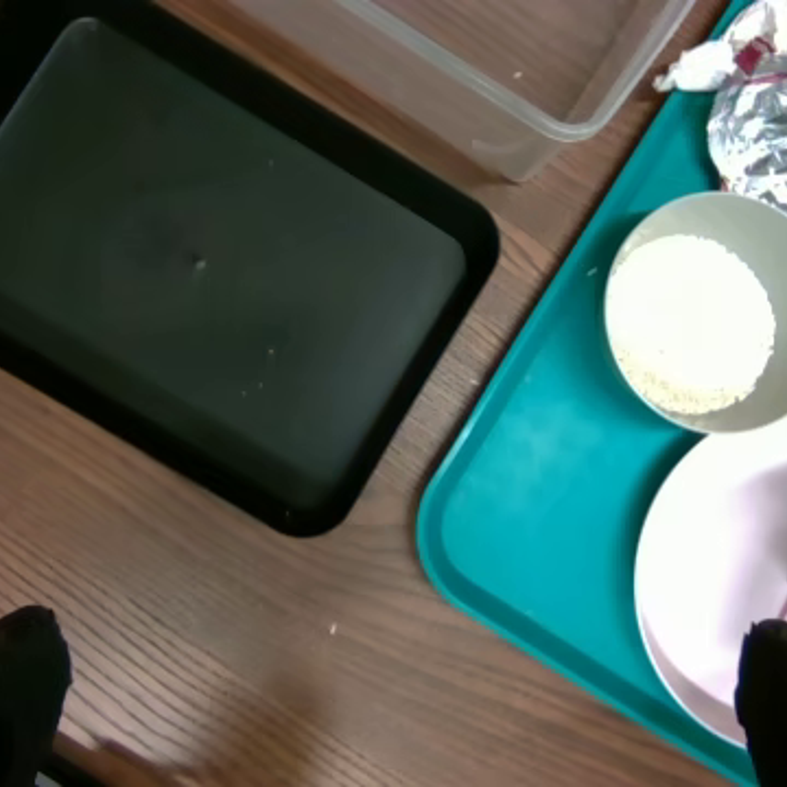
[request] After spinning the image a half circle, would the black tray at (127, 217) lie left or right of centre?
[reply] right
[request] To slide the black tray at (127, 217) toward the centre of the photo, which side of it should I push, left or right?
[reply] left
